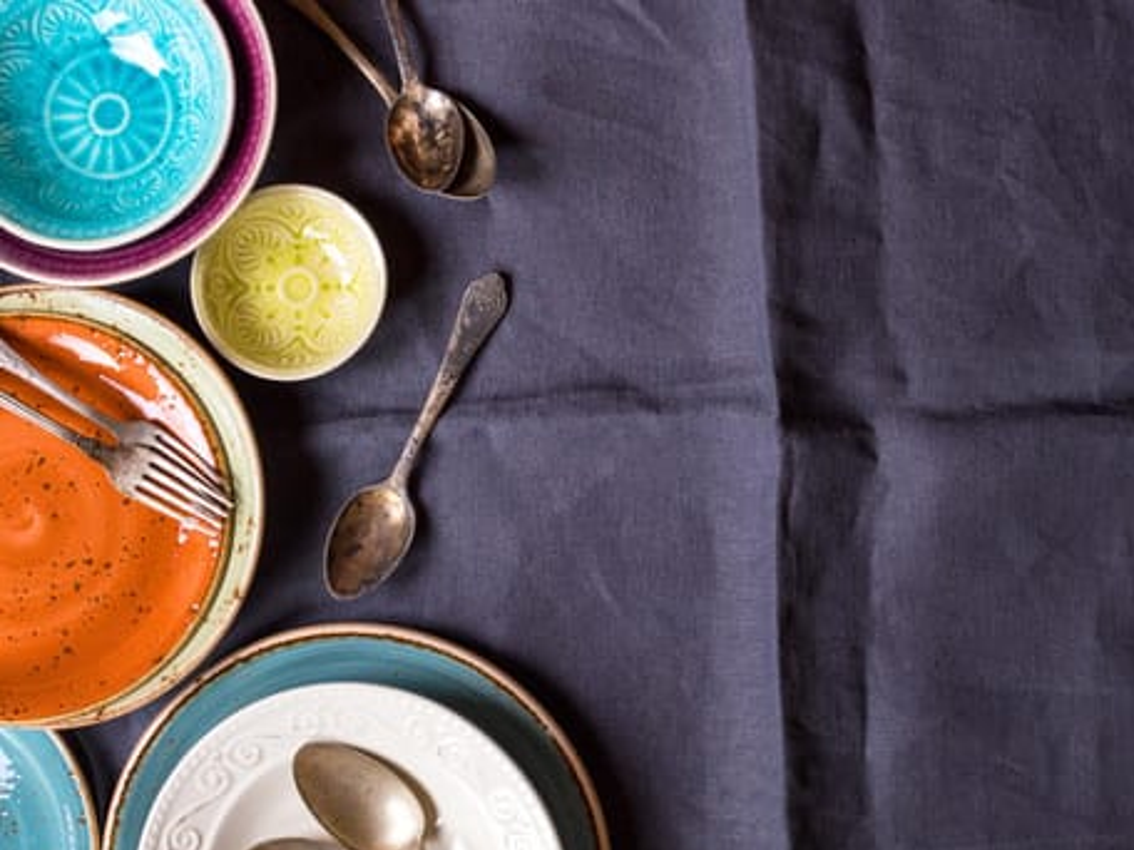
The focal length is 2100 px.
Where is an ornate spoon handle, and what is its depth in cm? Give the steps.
Pixel: (456, 361)
Opposite edges: (394, 483), (498, 274)
Apparent size = √((498 - 394)² + (483 - 274)²) = 233 px
True size ≈ 10.1 cm
Distance from the camera = focal length × true size / apparent size = 2100 × 10.1 / 233 = 91.0 cm
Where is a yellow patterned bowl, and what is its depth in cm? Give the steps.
Pixel: (289, 284)
Opposite edges: (227, 359), (351, 207)
Apparent size = √((351 - 227)² + (359 - 207)²) = 196 px
True size ≈ 8.5 cm
Distance from the camera = focal length × true size / apparent size = 2100 × 8.5 / 196 = 91.1 cm
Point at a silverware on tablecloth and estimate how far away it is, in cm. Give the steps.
Pixel: (389, 500)
Opposite edges: (339, 597), (498, 274)
Apparent size = √((498 - 339)² + (597 - 274)²) = 360 px
True size ≈ 15.5 cm
Distance from the camera = focal length × true size / apparent size = 2100 × 15.5 / 360 = 90.4 cm
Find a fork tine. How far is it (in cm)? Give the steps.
Pixel: (190, 480)
Opposite edges: (142, 446), (232, 508)
Apparent size = √((232 - 142)² + (508 - 446)²) = 109 px
True size ≈ 4.6 cm
Distance from the camera = focal length × true size / apparent size = 2100 × 4.6 / 109 = 88.6 cm
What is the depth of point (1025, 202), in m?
0.914
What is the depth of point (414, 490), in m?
0.914
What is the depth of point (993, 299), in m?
0.914
